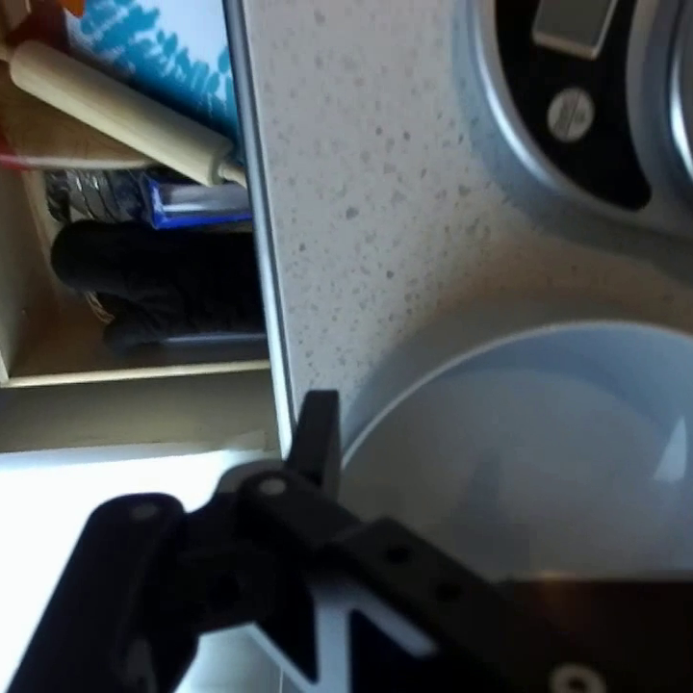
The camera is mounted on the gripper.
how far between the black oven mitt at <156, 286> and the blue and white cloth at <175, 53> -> 27.0 cm
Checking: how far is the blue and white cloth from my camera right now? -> 77.0 cm
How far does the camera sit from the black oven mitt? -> 86.9 cm
